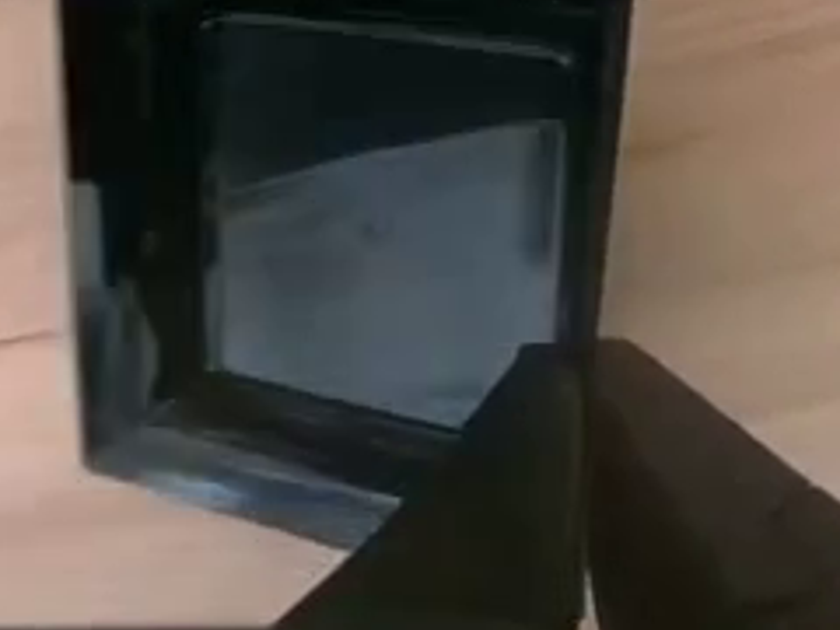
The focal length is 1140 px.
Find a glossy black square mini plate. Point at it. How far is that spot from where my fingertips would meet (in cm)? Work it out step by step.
Where the fingertips would meet: at (585, 393), depth ≈ 10.9 cm
Glossy black square mini plate: at (337, 113), depth ≈ 12.5 cm
Ahead = object depth - fingertip depth = 12.5 - 10.9 = 1.6 cm
Right of the fingertips ≈ -2.6 cm
Down from the fingertips ≈ -2.8 cm
Straight-line distance = sqrt(ahead^2 + right^2 + down^2) = sqrt(1.6^2 + (-2.6)^2 + (-2.8)^2) = 4.1 cm
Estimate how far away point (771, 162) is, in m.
0.126
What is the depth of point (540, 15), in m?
0.113
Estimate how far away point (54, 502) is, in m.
0.156
